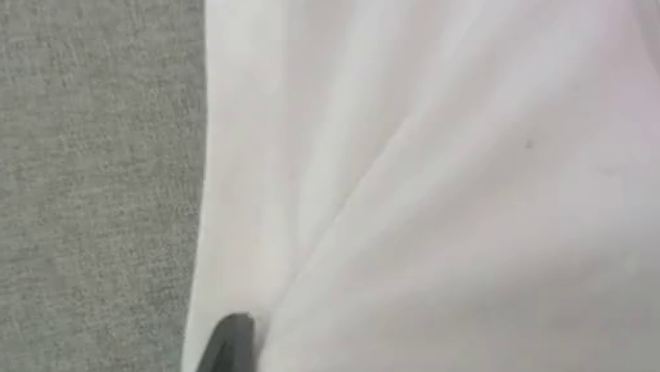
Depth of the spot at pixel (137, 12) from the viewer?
about 6.1 inches
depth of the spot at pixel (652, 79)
about 5.6 inches
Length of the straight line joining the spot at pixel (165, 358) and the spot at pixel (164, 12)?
about 3.3 inches
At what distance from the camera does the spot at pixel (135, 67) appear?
about 5.9 inches
